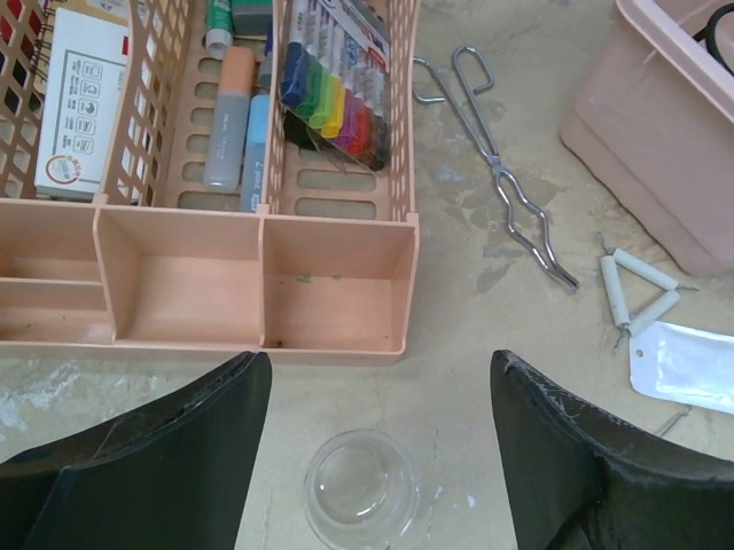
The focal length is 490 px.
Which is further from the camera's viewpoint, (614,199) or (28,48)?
(614,199)

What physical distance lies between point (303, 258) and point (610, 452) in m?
0.254

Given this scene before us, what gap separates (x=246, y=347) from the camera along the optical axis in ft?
0.928

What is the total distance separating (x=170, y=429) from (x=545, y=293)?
31.7 centimetres

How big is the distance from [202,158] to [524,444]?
0.320 meters

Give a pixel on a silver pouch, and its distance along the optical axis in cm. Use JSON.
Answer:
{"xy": [699, 366], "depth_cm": 34.1}

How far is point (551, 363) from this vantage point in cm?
33.9

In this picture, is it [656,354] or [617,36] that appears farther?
[656,354]

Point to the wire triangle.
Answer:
(633, 288)

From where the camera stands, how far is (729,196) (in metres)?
0.289

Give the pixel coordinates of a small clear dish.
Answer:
(360, 490)

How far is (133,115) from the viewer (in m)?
0.292

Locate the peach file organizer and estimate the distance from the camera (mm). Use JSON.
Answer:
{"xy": [163, 275], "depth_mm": 308}

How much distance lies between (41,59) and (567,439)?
0.388 metres

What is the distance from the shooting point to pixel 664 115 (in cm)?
30.3

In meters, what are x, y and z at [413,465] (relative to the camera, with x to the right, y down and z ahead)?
(0.030, 0.121, 0.309)

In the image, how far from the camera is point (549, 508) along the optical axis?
89 mm

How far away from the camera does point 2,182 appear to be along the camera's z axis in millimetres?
308

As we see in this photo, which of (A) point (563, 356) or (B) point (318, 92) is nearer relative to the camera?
(B) point (318, 92)

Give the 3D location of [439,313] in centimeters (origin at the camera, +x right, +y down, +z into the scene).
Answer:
(5.2, 2.7, 34.5)

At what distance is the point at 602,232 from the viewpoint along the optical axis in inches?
14.91
